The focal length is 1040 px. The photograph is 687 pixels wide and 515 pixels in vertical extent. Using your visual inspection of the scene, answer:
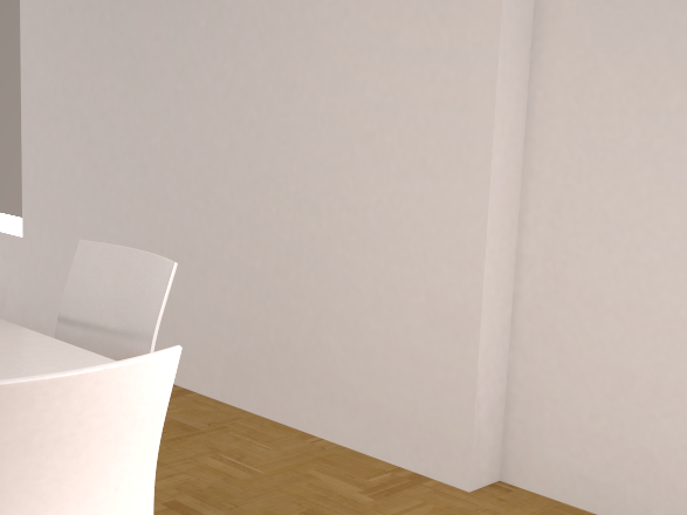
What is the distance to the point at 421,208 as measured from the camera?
379 cm

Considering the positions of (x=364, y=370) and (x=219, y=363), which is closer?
(x=364, y=370)

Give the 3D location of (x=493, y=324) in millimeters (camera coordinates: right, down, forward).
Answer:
(537, 241, 3685)

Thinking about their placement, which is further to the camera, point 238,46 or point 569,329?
point 238,46

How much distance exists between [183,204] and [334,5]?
128cm

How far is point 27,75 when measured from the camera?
5.73 m

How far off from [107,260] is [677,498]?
1.96 meters

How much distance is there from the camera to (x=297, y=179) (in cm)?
426

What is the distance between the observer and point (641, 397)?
3.39 meters

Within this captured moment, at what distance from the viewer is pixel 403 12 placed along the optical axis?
3786mm

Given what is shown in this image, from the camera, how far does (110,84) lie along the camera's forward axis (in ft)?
17.0

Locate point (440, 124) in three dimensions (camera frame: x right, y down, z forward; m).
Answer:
(0.35, -0.47, 3.70)

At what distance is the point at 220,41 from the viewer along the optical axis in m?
4.55

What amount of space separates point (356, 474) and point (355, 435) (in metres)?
0.28

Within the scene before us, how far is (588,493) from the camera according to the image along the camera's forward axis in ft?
11.7

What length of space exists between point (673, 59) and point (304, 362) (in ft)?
6.36

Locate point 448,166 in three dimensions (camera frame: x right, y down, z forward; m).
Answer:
(0.38, -0.32, 3.69)

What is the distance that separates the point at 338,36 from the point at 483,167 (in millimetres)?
865

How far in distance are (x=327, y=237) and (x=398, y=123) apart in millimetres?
588

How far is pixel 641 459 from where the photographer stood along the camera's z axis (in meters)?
3.41

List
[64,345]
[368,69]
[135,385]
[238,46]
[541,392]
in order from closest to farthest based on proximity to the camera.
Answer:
[135,385], [64,345], [541,392], [368,69], [238,46]

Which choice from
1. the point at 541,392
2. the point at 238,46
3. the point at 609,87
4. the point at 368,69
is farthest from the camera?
the point at 238,46

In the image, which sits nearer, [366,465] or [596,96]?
[596,96]
